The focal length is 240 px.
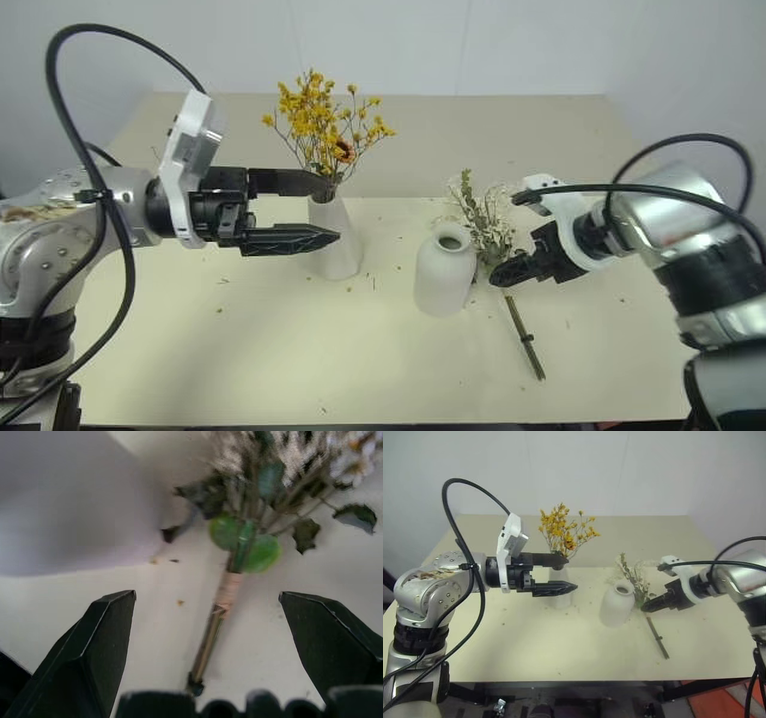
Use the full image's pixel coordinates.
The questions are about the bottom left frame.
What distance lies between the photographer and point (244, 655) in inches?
6.87

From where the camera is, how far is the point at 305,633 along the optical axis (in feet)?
0.278

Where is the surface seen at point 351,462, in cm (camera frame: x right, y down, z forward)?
(8.0, -5.6, 11.7)

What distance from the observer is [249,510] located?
0.136 metres

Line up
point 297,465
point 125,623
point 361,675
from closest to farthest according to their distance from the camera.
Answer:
1. point 361,675
2. point 125,623
3. point 297,465

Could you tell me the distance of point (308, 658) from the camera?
0.271 feet

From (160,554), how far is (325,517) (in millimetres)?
119

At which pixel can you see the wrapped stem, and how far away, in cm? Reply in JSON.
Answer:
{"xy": [224, 592], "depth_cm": 15.3}

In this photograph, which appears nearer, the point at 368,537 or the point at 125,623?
the point at 125,623

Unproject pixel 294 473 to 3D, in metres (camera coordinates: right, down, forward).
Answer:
(0.054, -0.052, 0.120)

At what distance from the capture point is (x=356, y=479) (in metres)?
0.129

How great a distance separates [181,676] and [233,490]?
14.4cm

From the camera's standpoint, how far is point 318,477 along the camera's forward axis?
121 millimetres

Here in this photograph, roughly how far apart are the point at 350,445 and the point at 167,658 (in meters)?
0.178

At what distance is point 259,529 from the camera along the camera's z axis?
14.0 centimetres

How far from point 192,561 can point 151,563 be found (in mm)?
34

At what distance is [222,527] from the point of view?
14.4cm

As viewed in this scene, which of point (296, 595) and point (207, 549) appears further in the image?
point (207, 549)

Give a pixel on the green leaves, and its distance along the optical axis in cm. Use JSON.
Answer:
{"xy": [242, 544], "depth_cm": 14.3}
